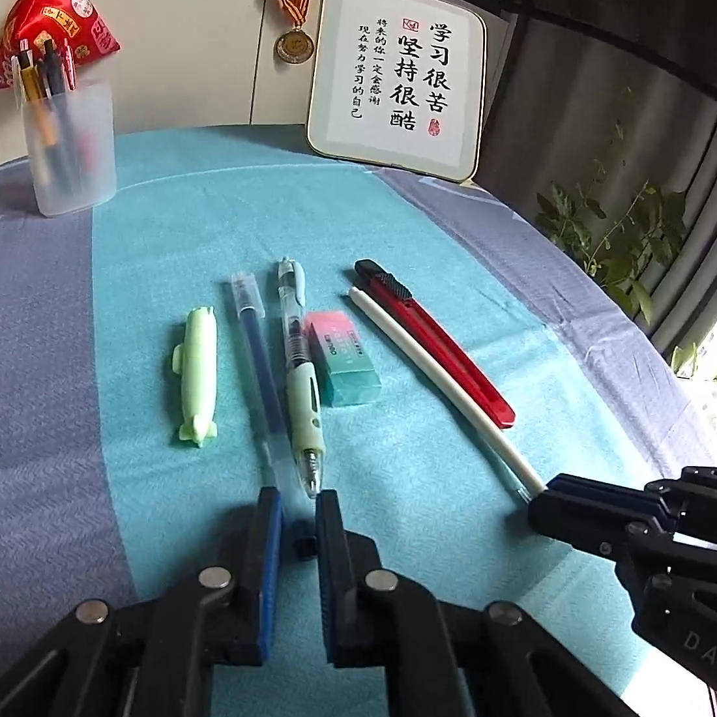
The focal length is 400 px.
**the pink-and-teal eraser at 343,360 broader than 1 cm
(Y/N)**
Y

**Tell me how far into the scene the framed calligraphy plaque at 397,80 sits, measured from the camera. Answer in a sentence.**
The framed calligraphy plaque at 397,80 appears at a camera distance of 30.9 cm.

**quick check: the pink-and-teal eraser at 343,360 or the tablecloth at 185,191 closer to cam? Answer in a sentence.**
Weighing the pink-and-teal eraser at 343,360 against the tablecloth at 185,191 for camera distance, the nearer is the pink-and-teal eraser.

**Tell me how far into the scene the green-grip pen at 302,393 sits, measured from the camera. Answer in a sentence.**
The range from the camera to the green-grip pen at 302,393 is 14.5 cm.

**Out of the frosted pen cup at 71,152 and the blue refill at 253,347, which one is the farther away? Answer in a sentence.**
Ranking the frosted pen cup at 71,152 and the blue refill at 253,347 by depth, the farther comes out as the frosted pen cup.

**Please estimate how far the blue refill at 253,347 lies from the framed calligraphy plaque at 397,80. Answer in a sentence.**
From the blue refill at 253,347 to the framed calligraphy plaque at 397,80 it is 36.1 cm.

